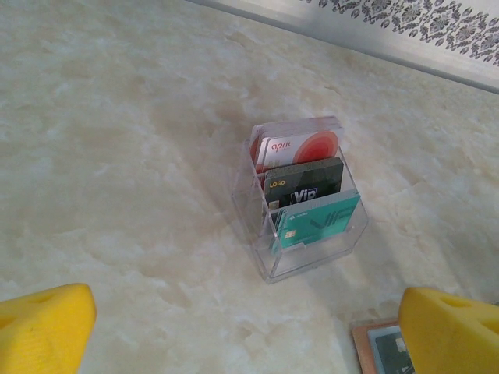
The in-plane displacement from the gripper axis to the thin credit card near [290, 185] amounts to 3.9 centimetres to the right and 4.4 centimetres down.
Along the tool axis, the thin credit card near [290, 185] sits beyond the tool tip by 17.8 centimetres.
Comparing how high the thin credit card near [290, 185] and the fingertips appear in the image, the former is higher.
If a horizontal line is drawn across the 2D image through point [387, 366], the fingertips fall above it.
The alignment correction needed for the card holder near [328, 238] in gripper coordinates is 8.3 centimetres to the right and 10.8 centimetres down.
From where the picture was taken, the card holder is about 31.1 centimetres away.
